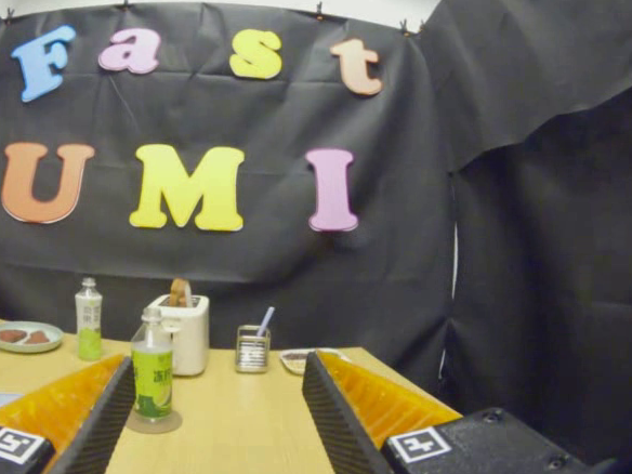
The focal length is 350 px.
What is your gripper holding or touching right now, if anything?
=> My gripper doesn't appear to be holding anything.
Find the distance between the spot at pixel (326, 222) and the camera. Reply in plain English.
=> Measured from the camera, the spot at pixel (326, 222) is 106.4 centimetres away.
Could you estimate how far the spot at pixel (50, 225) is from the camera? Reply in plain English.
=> The spot at pixel (50, 225) has a depth from the camera of 80.3 centimetres.
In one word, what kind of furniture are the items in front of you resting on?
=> Table
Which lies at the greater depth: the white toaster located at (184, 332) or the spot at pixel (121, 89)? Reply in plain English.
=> Out of the white toaster located at (184, 332) and the spot at pixel (121, 89), the one further from the camera is the spot at pixel (121, 89).
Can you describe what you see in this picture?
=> Several items, including bottles with green labels and a white toaster, sit on a table in front of a black backdrop with colorful letters on it.
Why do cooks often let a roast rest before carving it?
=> To keep the meat juicy
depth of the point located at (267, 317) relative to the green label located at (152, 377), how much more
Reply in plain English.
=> Behind the green label located at (152, 377), at a greater camera distance, sits the point located at (267, 317), by 41.1 centimetres.
